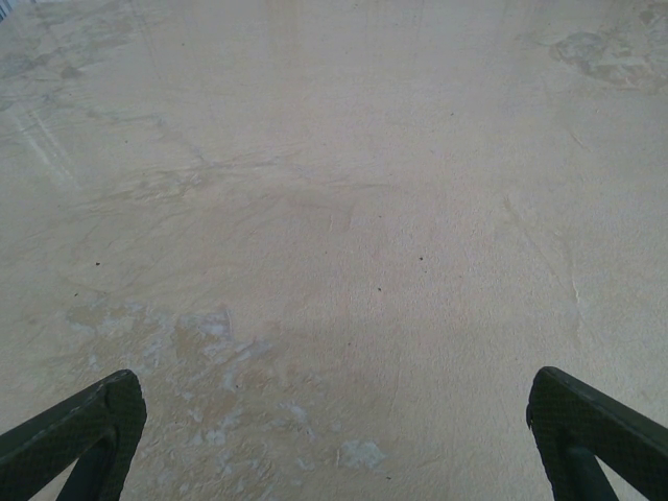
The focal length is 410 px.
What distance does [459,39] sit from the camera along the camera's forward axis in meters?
0.317

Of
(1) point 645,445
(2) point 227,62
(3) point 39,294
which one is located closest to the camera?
(1) point 645,445

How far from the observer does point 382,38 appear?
0.320 metres

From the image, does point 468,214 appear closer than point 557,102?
Yes

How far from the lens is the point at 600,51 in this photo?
0.300 m

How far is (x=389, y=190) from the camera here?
218 mm

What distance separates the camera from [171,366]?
162mm

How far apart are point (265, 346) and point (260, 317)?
1.3cm

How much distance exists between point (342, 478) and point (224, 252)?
0.111 m

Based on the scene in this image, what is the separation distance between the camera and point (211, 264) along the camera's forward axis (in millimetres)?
192

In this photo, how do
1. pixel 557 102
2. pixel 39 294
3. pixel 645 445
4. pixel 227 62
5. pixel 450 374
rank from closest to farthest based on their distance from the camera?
pixel 645 445 < pixel 450 374 < pixel 39 294 < pixel 557 102 < pixel 227 62

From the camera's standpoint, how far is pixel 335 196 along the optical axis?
0.709 ft

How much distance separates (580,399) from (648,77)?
30.3 centimetres

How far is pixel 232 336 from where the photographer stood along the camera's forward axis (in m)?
0.169

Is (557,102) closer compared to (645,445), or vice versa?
(645,445)

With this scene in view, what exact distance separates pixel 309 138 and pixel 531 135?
134mm

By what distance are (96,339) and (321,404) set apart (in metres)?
0.099

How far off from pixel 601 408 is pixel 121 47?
1.246 feet

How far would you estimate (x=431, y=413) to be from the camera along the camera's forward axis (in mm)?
149

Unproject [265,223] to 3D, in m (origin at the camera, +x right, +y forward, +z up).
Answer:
(-0.032, 0.206, 0.012)

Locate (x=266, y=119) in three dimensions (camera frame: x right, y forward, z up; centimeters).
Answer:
(-4.0, 25.9, 8.2)

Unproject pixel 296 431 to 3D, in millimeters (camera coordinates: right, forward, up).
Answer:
(-12, 146, -66)

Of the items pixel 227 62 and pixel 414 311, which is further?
pixel 227 62
